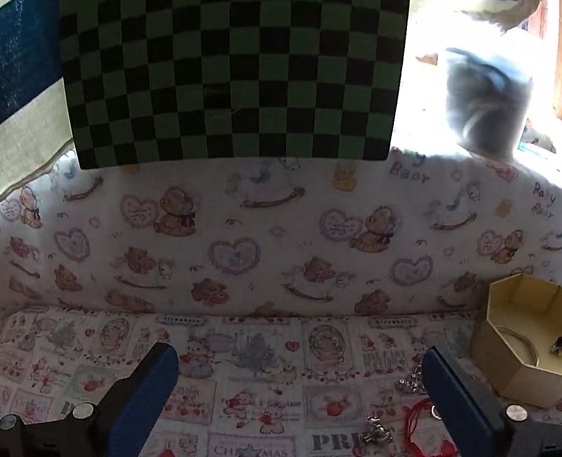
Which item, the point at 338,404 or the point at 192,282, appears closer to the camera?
the point at 338,404

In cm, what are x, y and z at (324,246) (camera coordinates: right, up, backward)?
(3.0, -1.2, -20.8)

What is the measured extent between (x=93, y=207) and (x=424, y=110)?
27.4 centimetres

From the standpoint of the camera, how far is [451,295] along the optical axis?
0.775ft

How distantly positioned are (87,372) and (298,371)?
0.162 meters

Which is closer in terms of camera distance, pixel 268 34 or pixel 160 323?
pixel 268 34

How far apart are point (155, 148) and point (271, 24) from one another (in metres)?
0.083

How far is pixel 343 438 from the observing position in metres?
0.154

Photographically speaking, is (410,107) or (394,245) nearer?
(394,245)

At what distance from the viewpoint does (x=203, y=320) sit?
0.769 feet

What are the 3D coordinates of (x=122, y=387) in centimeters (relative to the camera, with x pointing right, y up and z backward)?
(-4.8, -4.5, -7.3)

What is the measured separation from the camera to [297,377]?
0.195 metres

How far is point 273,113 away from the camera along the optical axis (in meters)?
0.140

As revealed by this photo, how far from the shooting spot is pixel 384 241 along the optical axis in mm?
204

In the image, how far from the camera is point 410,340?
219 millimetres

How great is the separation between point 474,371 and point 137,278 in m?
0.278

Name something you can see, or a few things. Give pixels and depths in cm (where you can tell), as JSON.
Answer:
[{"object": "small dark earring", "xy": [560, 345]}, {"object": "green checkered box", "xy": [234, 55], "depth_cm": 12.3}, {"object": "silver charm", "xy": [377, 434], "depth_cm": 15.2}, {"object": "red cord bracelet", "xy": [430, 437]}]

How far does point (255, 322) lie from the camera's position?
0.234 m
